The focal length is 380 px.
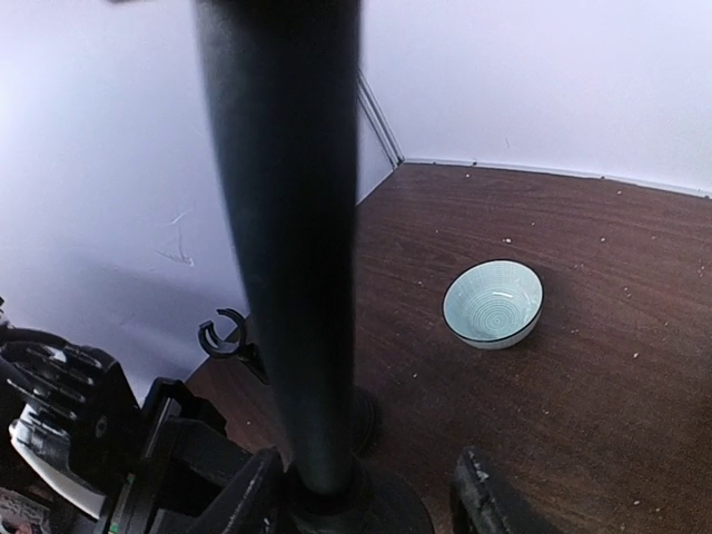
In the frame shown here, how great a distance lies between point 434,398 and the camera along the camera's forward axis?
0.394m

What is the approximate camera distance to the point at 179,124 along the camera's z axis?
57.4cm

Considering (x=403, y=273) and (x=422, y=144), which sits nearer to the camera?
(x=403, y=273)

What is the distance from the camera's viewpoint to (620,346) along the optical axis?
1.071ft

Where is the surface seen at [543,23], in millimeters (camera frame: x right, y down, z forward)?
(264, -348, 426)

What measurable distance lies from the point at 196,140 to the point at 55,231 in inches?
11.61

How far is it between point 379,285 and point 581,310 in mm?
298

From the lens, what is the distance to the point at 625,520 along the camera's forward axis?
0.690 ft

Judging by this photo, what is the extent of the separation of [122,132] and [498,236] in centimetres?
62.4

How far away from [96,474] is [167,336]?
0.637 m

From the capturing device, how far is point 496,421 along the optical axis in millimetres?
342

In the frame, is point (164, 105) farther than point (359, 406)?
Yes

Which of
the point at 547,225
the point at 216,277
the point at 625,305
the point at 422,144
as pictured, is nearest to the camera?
the point at 625,305

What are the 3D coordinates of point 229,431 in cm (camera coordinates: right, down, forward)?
(-19.0, 24.1, 48.9)

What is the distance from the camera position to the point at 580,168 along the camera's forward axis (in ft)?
1.815

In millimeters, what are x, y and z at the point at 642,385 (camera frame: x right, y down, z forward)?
(275, 118, 285)

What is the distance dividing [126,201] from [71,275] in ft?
0.521

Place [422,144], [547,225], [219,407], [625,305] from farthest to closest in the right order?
1. [422,144]
2. [219,407]
3. [547,225]
4. [625,305]

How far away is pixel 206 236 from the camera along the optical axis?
2.146 ft

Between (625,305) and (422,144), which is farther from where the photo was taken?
(422,144)

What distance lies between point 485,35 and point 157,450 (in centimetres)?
65.0

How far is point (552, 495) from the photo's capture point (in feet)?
0.858

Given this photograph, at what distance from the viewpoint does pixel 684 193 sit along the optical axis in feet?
1.325
